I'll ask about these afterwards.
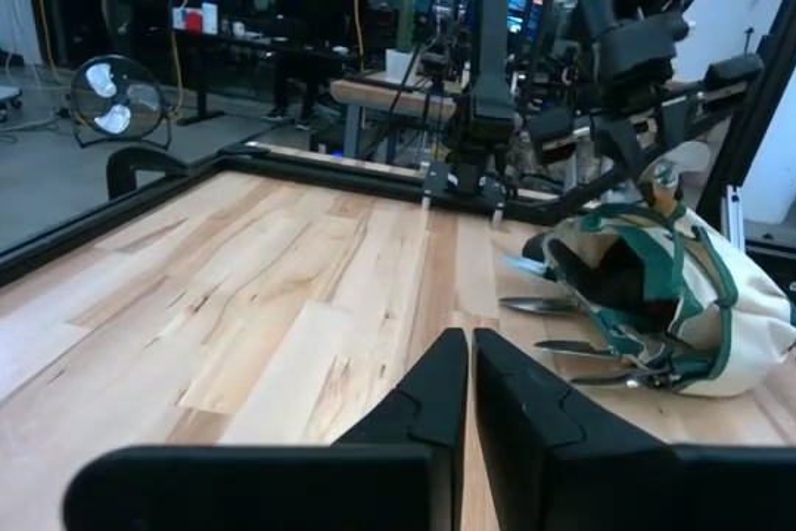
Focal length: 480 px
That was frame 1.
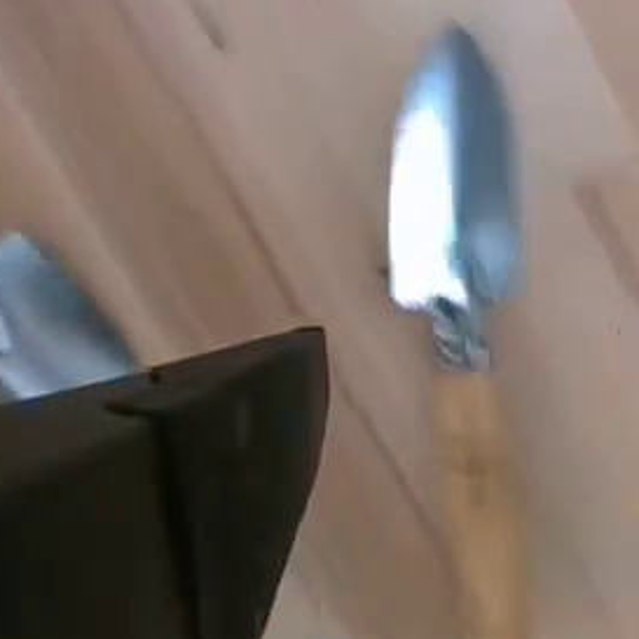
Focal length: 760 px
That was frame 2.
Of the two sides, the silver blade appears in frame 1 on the right.
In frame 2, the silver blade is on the right.
